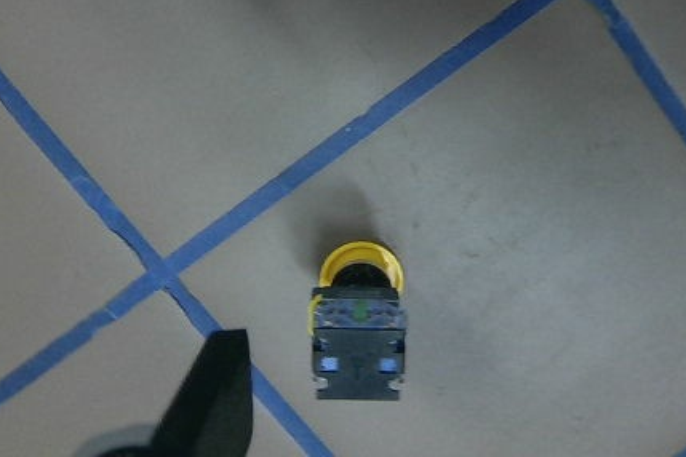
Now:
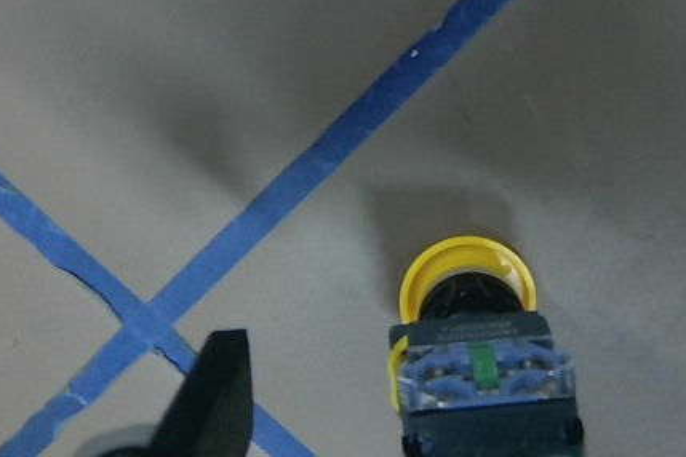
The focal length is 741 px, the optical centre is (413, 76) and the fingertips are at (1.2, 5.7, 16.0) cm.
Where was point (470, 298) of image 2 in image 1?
[361, 277]
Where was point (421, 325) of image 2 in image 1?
[331, 288]
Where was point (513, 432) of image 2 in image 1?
[369, 343]
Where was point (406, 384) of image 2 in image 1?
[317, 315]
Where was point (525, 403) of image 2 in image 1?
[377, 329]
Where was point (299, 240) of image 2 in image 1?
[263, 232]
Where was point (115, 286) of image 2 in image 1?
[145, 246]
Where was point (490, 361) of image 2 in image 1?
[364, 310]
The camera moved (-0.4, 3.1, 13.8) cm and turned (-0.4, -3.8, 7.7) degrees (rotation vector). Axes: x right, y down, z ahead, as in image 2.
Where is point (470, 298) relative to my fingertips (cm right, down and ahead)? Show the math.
Match in image 1: (361, 277)
Lens distortion: small
Corrected for the turn = (361, 277) rotated by (0.4, 3.8, -7.7) degrees = (437, 273)
Shift in x = 437 − 470 = -33 px
Pixels from centre = 437 − 413 = 24 px
Depth = (focal length × move right − pixels from centre × move ahead) ÷ shift = (741 × (-0.4) − 24 × 13.8) ÷ (-33) = (-296.4 − 331.2) ÷ (-33) = -627.6 ÷ (-33) = 19.0 cm
Right of the camera = (x − centre x) × depth ÷ focal length = (470 − 413) × 19.0 ÷ 741 = 1.5 cm
Down from the camera = (y − centre y) × depth ÷ focal length = (298 − 76) × 19.0 ÷ 741 = 5.7 cm
Offset = (right, down, depth) − fingertips = (1.5, 5.7, 19.0) − (1.2, 5.7, 16.0) = (0.3, 0.0, 3.0) cm
Between the fingers? no
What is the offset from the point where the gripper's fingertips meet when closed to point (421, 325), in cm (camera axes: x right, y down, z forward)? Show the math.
Match in image 1: (331, 288)
Lens distortion: small, but there's too little parallax to triangulate reliably
Estimated depth ≈ 17.2 cm
Right of the camera = (x − centre x) × depth ÷ focal length = (421 − 413) × 17.2 ÷ 741 = 0.2 cm
Down from the camera = (y − centre y) × depth ÷ focal length = (325 − 76) × 17.2 ÷ 741 = 5.8 cm
Offset = (right, down, depth) − fingertips = (0.2, 5.8, 17.2) − (1.2, 5.7, 16.0) = (-1.0, 0.1, 1.2) cm
Between the fingers? maybe
